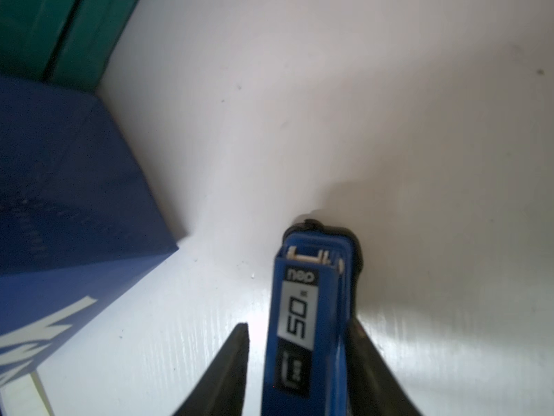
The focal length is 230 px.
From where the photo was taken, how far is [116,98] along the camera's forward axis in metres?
0.154

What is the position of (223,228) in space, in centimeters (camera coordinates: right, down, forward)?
(-3.0, 1.1, 13.4)

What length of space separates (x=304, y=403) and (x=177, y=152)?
0.423ft

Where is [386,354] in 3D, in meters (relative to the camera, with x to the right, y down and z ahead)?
(0.053, 0.065, 0.109)

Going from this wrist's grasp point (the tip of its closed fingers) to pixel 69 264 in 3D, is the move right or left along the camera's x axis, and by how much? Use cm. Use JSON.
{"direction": "left", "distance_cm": 8.7}

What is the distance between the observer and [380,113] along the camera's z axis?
100 millimetres

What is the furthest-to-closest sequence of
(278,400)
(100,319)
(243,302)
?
1. (100,319)
2. (243,302)
3. (278,400)

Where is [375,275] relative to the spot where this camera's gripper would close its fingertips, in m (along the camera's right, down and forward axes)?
(0.040, -0.019, 0.012)

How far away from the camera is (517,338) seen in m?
0.090

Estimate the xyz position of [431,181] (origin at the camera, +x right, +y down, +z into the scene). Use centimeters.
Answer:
(6.7, -1.1, 9.6)

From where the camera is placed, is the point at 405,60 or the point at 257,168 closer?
the point at 405,60

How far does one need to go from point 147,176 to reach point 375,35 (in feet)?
0.474

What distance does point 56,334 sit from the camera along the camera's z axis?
142mm

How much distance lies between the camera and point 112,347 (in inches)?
6.97

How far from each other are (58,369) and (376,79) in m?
0.298

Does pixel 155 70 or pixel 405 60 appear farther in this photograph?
pixel 155 70

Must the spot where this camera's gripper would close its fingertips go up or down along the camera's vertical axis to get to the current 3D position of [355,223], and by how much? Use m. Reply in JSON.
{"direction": "up", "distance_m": 0.042}

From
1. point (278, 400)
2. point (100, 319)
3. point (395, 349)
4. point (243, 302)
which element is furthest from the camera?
point (100, 319)

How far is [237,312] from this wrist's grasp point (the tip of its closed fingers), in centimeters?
5.1

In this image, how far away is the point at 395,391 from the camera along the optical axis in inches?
2.51

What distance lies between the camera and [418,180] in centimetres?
9.8

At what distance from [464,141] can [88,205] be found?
0.170 metres

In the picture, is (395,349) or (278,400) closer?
(278,400)

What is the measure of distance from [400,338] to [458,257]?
0.044m

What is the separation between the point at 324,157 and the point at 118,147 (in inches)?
4.82

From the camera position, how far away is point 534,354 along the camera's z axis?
3.47 inches

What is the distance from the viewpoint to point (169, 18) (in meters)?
0.134
